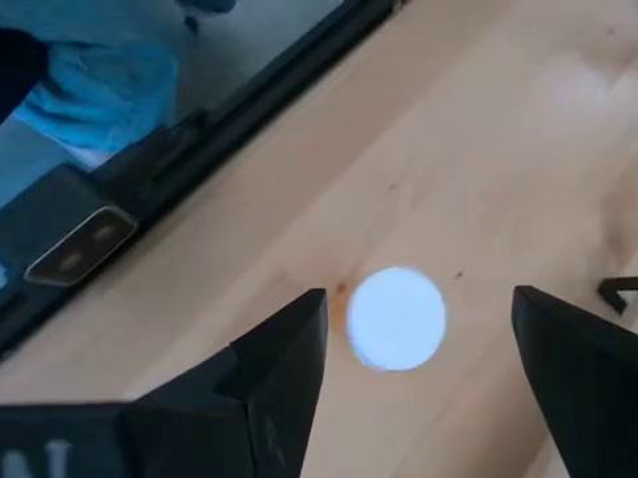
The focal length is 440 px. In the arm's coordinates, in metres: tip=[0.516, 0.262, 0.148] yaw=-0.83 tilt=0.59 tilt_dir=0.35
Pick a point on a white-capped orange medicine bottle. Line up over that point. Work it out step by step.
White-capped orange medicine bottle: at (399, 319)
Spot straight below the gripper: (359, 315)
Offset right in the image ≈ 0.018 m
Offset up in the image ≈ -0.002 m
Image right, in the arm's axes = (cos(yaw), sin(yaw)) = (cos(-0.83), sin(-0.83)) = (0.675, -0.738)
Image up, in the arm's axes = (-sin(yaw), cos(yaw)) = (0.738, 0.675)
Move = offset right × image right + offset up × image up = 0.018 × (0.675, -0.738) + (-0.002) × (0.738, 0.675) = (0.011, -0.015) m
New position = tip + move = (0.516, 0.262) + (0.011, -0.015) = (0.527, 0.247) m
Distance to move = √(0.011² + (-0.015)²) = 0.019 m
Lined up before the move (within 0.02 m)? 0.019 < 0.02, so yes
